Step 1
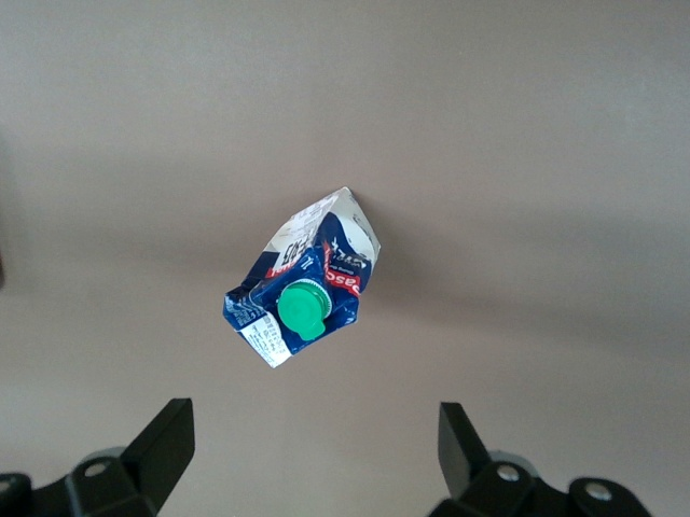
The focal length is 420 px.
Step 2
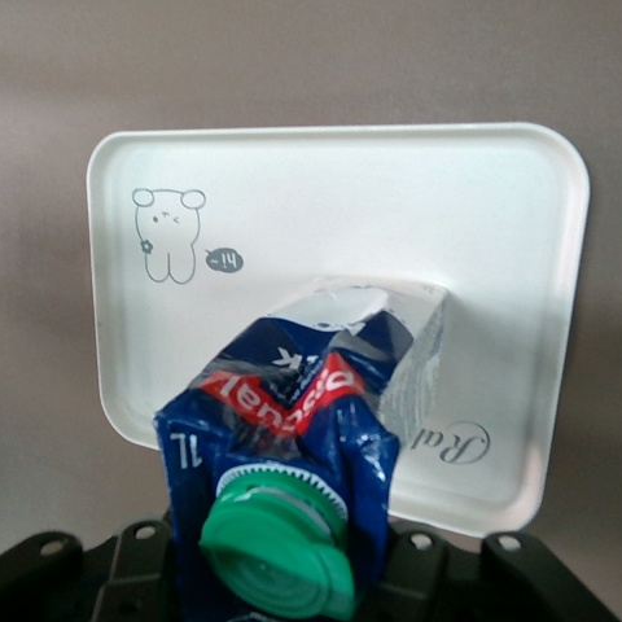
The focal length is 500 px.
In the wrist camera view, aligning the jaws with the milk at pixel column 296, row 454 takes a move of 1 centimetre right and 4 centimetres up.
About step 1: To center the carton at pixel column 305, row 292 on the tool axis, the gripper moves 1 centimetre left and 3 centimetres up.
